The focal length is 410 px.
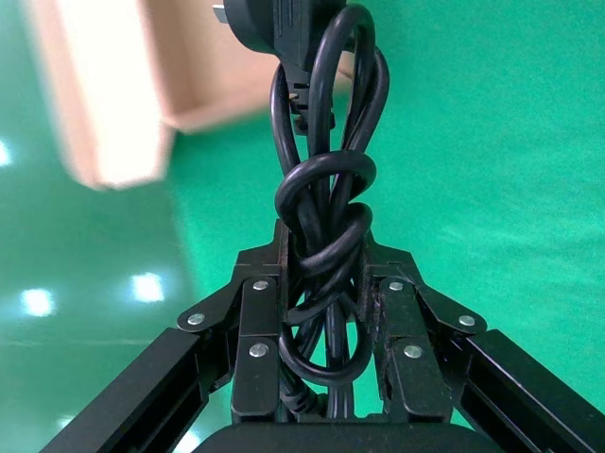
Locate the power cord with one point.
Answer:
(327, 180)

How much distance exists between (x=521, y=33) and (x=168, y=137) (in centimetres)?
31.7

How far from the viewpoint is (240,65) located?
0.398 meters

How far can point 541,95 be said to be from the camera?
1.038 ft

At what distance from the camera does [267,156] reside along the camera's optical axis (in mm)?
408

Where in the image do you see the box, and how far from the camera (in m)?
(113, 112), 0.451 m

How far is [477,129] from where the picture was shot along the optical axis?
0.337m

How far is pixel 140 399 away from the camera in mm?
82

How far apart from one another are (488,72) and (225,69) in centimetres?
23.8

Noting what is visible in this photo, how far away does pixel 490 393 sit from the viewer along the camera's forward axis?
9.7 centimetres

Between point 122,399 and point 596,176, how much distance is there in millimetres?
358

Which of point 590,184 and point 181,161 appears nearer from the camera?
point 590,184

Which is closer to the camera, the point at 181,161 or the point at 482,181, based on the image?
the point at 482,181

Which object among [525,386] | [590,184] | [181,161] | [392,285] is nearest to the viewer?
[525,386]

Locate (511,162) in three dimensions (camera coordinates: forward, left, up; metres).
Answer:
(0.333, -0.169, 0.052)

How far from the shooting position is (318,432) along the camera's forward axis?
6.9cm

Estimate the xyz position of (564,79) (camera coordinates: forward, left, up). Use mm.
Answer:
(309, -197, 110)

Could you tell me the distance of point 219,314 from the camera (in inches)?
4.35

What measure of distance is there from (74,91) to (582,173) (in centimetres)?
52.4
